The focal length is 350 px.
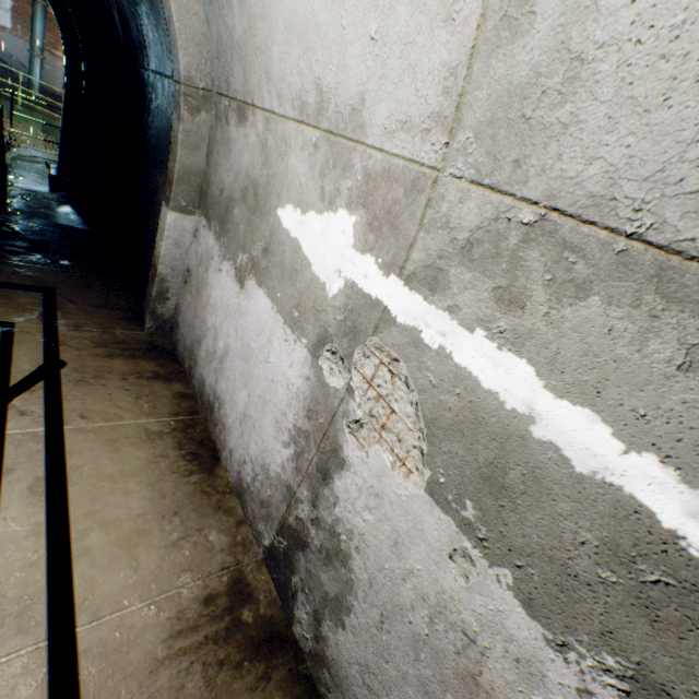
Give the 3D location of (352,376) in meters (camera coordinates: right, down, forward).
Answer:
(0.01, 0.12, 1.58)

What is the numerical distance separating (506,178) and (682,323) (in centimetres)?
56

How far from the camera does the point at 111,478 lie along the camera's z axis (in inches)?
84.1

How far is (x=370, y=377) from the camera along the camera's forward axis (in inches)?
58.7

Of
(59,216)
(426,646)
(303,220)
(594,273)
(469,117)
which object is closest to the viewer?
(594,273)

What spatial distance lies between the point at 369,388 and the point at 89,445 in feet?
6.50

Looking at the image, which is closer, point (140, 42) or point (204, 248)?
point (204, 248)

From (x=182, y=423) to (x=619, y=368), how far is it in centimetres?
279

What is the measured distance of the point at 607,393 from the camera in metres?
0.86

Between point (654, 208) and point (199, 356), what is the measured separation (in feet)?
9.85

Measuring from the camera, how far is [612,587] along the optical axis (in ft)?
2.82

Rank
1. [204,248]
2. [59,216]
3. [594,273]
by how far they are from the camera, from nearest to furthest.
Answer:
[594,273] → [204,248] → [59,216]

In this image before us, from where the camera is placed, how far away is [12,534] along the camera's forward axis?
170 centimetres

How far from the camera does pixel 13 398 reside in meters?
2.32

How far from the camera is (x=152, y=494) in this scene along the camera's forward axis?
2.16 metres

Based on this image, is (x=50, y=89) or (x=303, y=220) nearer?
(x=303, y=220)

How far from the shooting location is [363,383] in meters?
1.53

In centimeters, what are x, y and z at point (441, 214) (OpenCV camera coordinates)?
(31, -46, 119)

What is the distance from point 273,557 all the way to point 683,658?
1803mm

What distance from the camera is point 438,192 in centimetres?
118

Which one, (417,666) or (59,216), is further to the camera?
(59,216)

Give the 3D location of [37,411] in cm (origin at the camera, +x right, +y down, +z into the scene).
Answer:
(-206, 41, 231)

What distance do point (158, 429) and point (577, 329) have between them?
2703 mm
